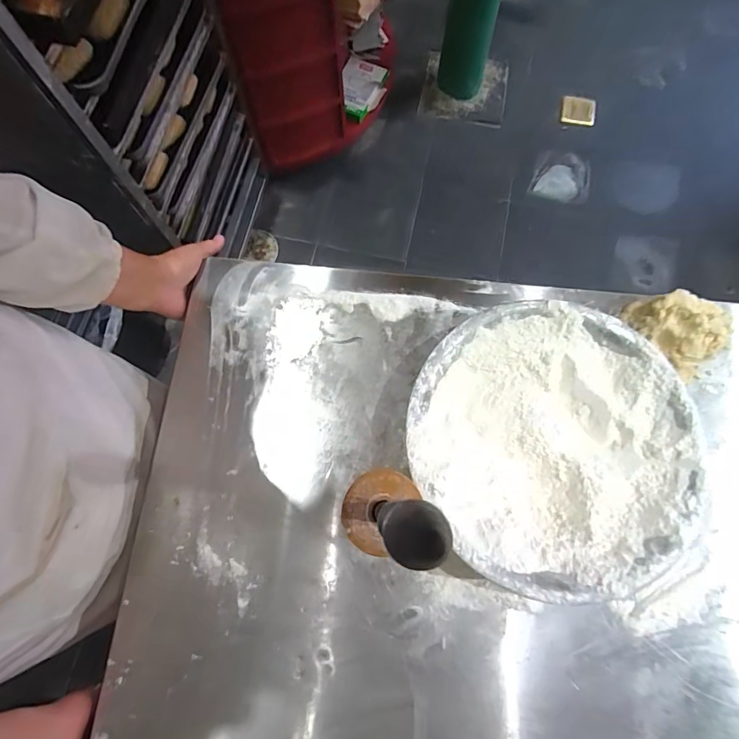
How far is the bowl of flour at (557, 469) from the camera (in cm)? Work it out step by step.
Edge pixels: (406, 451), (705, 451)
True size ≈ 31.2 cm
Size in pixels = 705 - 406 = 299 px
Focal length ≈ 440 px
Depth = focal length * true size / size in pixels = 440 * 31.2 / 299 = 45.9 cm
